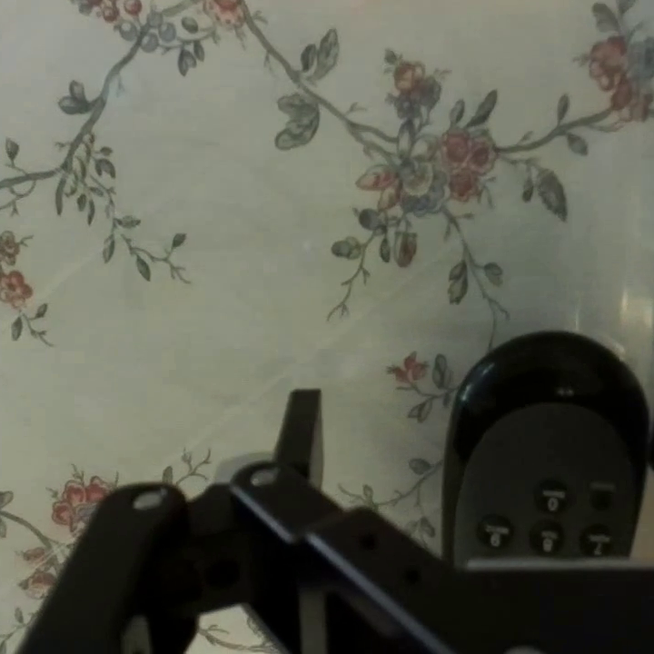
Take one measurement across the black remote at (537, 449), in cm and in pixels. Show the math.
Real span ≈ 4.7 cm
Edges: (446, 449), (646, 449)
Span in pixels = 646 - 446 = 200 px
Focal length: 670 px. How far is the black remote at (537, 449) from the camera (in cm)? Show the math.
Depth = focal length × real span / span in pixels = 670 × 4.7 / 200 = 15.7 cm
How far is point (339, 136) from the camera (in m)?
0.182
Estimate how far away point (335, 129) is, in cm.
18.1
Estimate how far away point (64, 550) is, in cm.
19.2
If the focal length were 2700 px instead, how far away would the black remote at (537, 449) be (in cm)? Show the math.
Depth = focal length × real span / span in pixels = 2700 × 4.7 / 200 = 63.5 cm
